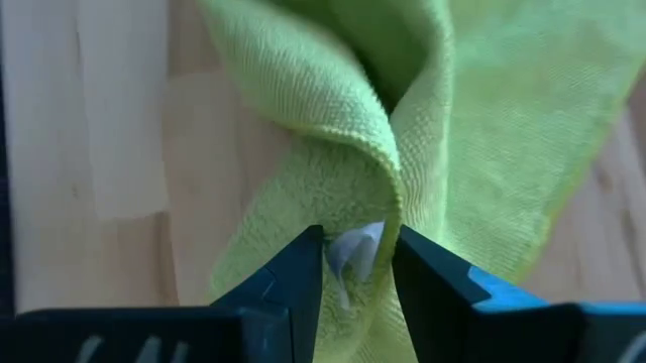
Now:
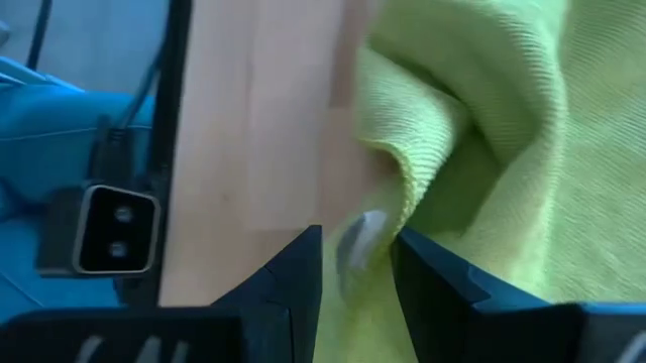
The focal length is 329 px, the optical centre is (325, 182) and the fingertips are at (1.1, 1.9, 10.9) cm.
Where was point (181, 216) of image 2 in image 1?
[26, 217]
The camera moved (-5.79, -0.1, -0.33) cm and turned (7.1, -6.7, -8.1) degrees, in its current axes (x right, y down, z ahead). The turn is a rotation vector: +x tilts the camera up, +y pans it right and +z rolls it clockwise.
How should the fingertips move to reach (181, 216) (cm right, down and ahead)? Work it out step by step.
In image 1: (26, 217)
Lens distortion: small
Without the rotation = (26, 217) rotated by (-7.1, 6.7, 8.1) degrees = (82, 217)
Shift in x = 82 - 181 = -99 px
Pixels from centre = 82 - 325 = -243 px
Depth = (focal length * move right - pixels from centre * move ahead) / shift = (329 * (-5.79) - (-243) * (-0.33)) / (-99) = (-1904.91 - 80.19) / (-99) = -1985.1 / (-99) = 20.1 cm
Right of the camera: about -8.9 cm
Down from the camera: about 2.0 cm
From the fingertips = (right, down, depth) - fingertips = (-8.9, 2.0, 20.1) - (1.1, 1.9, 10.9) = (-10.0, 0.1, 9.2) cm
Between the fingers? no
